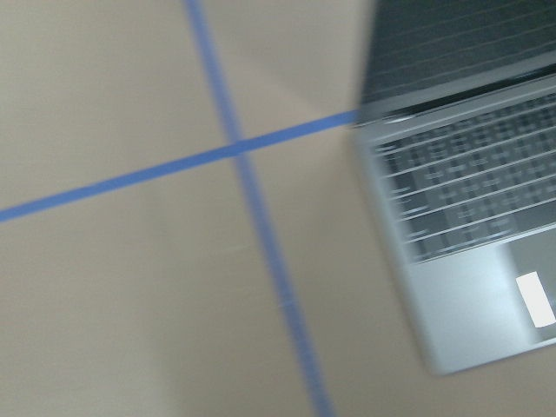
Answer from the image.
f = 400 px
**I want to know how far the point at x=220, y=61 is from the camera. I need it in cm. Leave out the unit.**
33.4

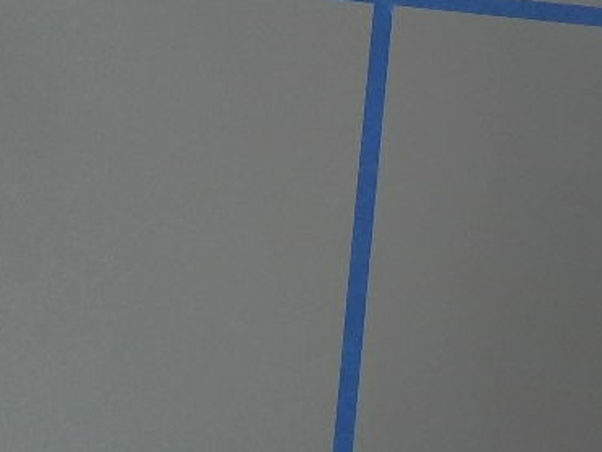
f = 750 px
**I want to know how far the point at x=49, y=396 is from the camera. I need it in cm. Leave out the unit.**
38.7

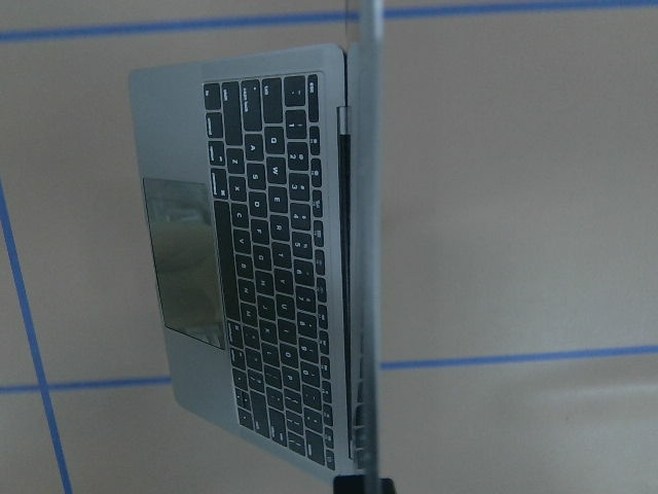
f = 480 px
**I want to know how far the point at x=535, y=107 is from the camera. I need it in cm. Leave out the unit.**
46.1

